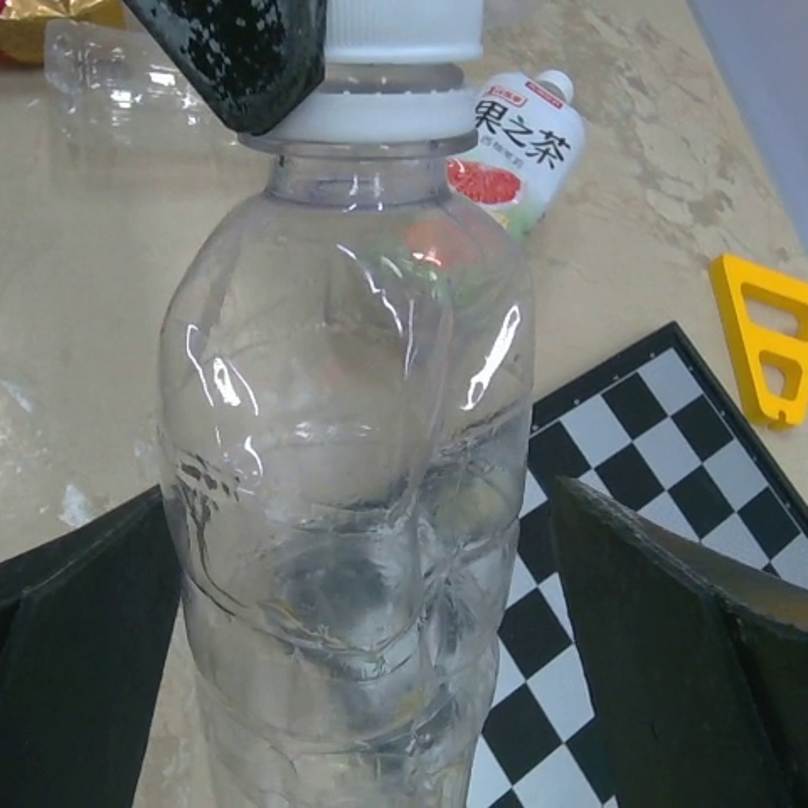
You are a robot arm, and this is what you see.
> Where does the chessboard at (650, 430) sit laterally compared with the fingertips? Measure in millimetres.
That's 173 millimetres right.
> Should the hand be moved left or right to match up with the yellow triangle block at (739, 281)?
Looks like right.
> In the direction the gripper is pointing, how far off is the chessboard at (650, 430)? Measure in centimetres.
Approx. 17.6 centimetres.
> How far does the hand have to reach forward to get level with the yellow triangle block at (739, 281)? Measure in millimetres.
303 millimetres in the pointing direction.
